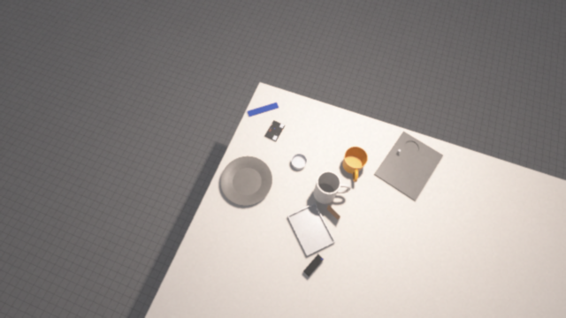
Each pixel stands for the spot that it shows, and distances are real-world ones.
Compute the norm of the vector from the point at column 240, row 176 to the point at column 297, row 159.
7.8 inches
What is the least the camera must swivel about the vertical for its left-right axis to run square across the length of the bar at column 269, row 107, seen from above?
70 deg
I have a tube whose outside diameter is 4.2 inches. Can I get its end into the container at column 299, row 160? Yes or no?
No
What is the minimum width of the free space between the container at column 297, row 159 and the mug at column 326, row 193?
2.8 inches
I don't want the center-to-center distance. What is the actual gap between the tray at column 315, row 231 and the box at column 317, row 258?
0.4 inches
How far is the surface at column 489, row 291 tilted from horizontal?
0 deg
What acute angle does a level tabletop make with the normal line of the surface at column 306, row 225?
90 deg
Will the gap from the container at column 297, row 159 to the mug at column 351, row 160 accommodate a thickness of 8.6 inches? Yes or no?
No
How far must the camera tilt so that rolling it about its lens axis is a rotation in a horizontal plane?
23 deg
